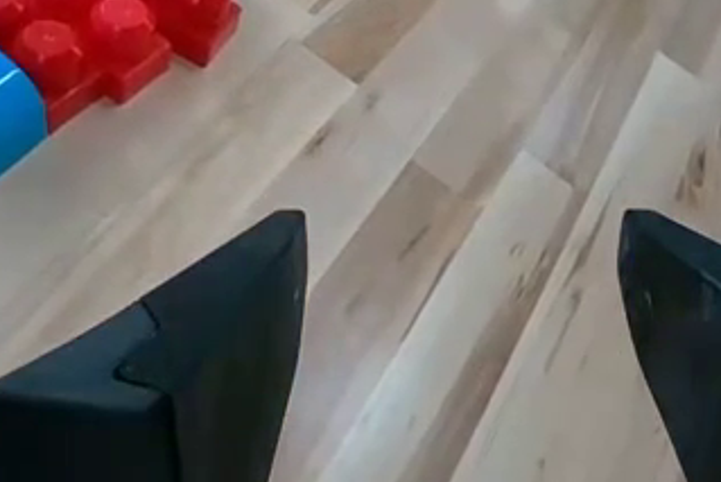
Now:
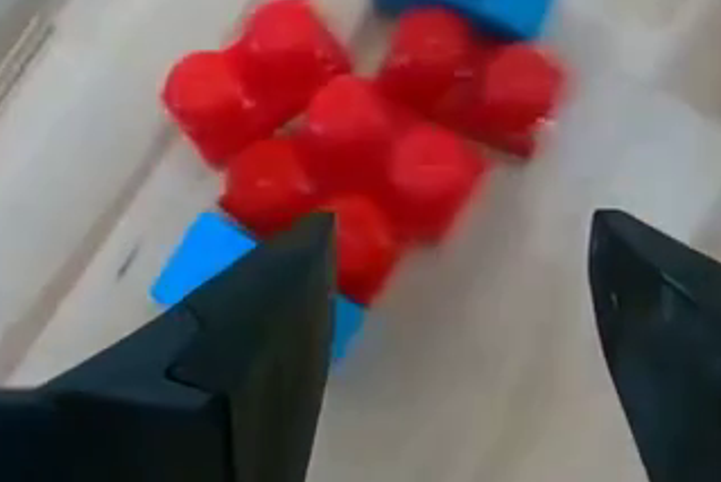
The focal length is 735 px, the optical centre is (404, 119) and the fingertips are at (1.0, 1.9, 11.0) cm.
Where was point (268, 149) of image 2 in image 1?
out of view
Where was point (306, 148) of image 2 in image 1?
out of view
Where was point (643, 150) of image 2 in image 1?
[286, 77]
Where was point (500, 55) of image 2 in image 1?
out of view
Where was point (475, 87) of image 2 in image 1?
out of view
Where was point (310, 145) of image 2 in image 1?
out of view
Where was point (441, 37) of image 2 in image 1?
out of view
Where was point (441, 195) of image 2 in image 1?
[132, 35]
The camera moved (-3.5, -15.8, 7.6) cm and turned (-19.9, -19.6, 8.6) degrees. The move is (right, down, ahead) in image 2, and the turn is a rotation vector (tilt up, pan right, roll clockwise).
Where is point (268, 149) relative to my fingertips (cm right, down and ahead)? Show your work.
In image 1: out of view, so can't triangulate
Estimated depth ≈ 23.4 cm
Right of the camera = (x - centre x) · depth / focal length = (268 - 404) · 23.4 / 735 = -4.3 cm
Down from the camera = (y - centre y) · depth / focal length = (149 - 119) · 23.4 / 735 = 1.0 cm
Offset = (right, down, depth) - fingertips = (-4.3, 1.0, 23.4) - (1.0, 1.9, 11.0) = (-5.3, -0.9, 12.4) cm
If I closed now, would that point be between the fingertips? no
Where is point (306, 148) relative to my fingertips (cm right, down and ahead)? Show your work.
In image 1: out of view, so can't triangulate
Estimated depth ≈ 23.5 cm
Right of the camera = (x - centre x) · depth / focal length = (306 - 404) · 23.5 / 735 = -3.1 cm
Down from the camera = (y - centre y) · depth / focal length = (148 - 119) · 23.5 / 735 = 0.9 cm
Offset = (right, down, depth) - fingertips = (-3.1, 0.9, 23.5) - (1.0, 1.9, 11.0) = (-4.1, -1.0, 12.5) cm
If I closed now, would that point be between the fingertips? no
